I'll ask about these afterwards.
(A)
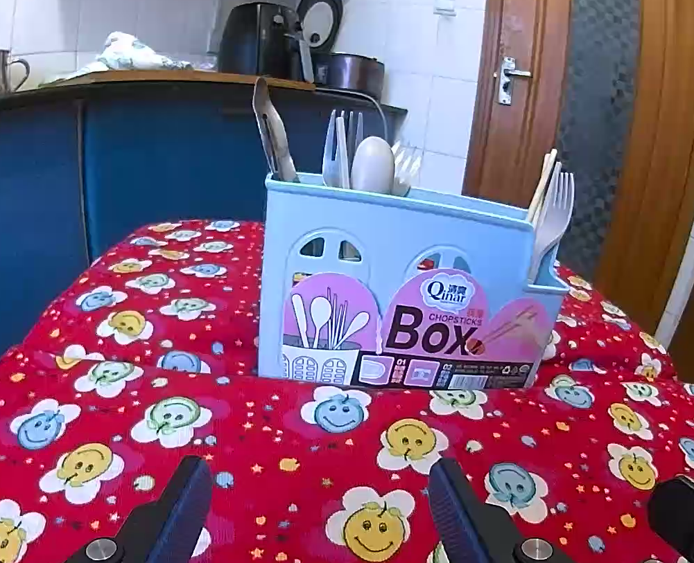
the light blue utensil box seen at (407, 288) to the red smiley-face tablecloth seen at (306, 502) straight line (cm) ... 12
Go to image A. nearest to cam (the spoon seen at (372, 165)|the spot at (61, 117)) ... spoon seen at (372, 165)
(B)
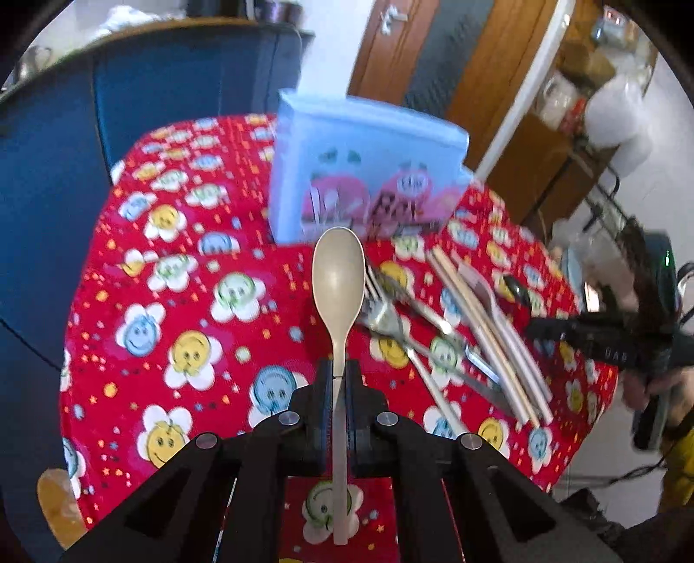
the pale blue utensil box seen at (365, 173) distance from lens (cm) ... 18
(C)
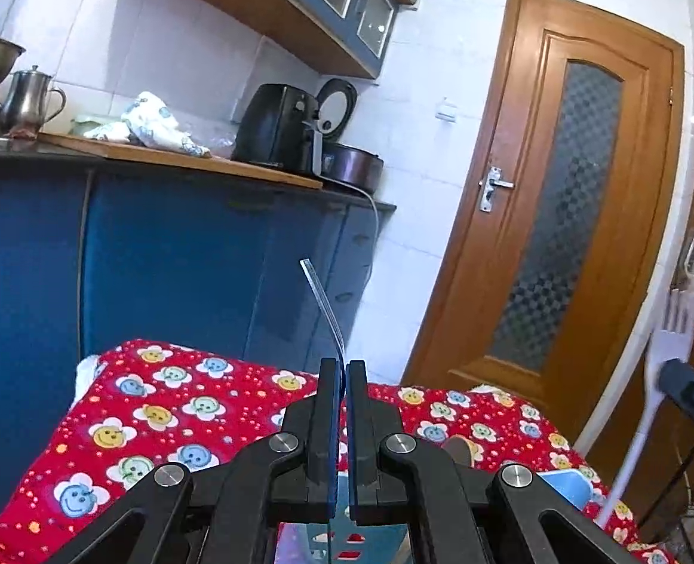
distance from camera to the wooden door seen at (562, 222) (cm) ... 124
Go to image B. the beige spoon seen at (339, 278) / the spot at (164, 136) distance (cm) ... 38
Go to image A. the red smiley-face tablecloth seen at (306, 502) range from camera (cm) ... 16
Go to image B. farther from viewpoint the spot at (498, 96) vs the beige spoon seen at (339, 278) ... spot at (498, 96)
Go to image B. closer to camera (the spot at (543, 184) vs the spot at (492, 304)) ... spot at (492, 304)
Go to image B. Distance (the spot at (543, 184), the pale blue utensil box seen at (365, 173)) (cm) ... 126
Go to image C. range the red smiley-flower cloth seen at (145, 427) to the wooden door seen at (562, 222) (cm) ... 144
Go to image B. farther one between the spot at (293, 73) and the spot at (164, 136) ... spot at (293, 73)
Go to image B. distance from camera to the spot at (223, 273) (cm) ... 18
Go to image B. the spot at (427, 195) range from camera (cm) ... 22
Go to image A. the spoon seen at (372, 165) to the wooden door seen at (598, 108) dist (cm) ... 139
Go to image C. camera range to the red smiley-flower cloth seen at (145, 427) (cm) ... 26
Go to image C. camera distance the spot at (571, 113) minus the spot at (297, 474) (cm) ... 108
